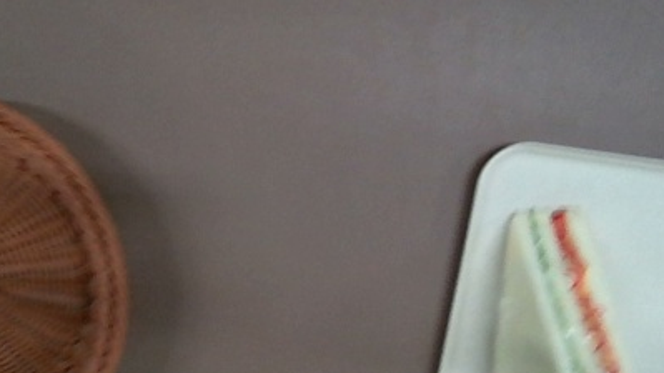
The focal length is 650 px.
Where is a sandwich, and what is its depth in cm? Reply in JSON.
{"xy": [556, 312], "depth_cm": 44.0}
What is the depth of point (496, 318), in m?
0.499
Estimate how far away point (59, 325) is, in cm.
50.2
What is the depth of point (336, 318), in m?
0.507
